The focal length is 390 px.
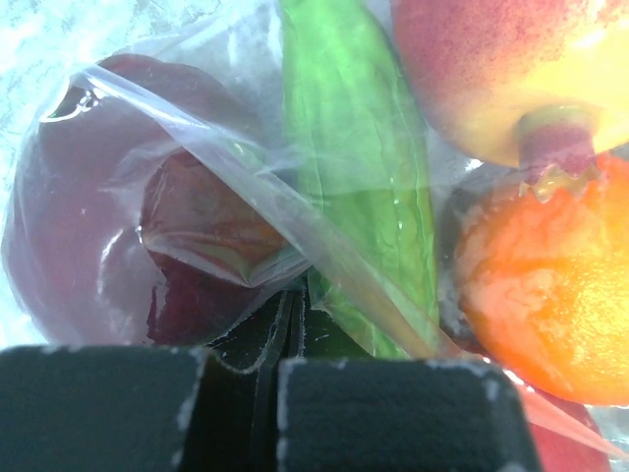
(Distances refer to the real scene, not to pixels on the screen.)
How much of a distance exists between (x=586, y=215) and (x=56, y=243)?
0.148m

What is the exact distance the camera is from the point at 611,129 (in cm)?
10.3

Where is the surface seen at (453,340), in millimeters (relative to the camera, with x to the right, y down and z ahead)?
(46, 33, 125)

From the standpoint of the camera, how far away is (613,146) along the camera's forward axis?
4.11 inches

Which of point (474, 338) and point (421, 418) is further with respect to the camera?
point (474, 338)

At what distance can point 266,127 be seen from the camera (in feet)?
0.455

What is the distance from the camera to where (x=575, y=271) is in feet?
0.328

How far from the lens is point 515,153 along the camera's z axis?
0.374ft

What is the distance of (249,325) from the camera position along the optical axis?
0.308 feet

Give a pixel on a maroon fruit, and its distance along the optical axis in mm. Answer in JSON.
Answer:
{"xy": [88, 226], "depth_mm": 109}

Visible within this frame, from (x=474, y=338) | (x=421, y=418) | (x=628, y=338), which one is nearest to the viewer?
(x=421, y=418)

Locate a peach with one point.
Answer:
[512, 68]

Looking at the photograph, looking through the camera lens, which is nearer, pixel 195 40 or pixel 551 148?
pixel 551 148

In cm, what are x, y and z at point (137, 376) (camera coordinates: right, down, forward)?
(-1.5, 1.2, 3.2)

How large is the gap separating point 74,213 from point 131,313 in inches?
1.31

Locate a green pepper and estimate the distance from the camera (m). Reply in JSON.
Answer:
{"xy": [365, 148], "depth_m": 0.126}

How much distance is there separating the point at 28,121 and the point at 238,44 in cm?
8.5

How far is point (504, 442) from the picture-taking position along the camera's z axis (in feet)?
0.096

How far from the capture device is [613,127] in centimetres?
10.3

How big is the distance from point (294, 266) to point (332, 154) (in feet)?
0.129
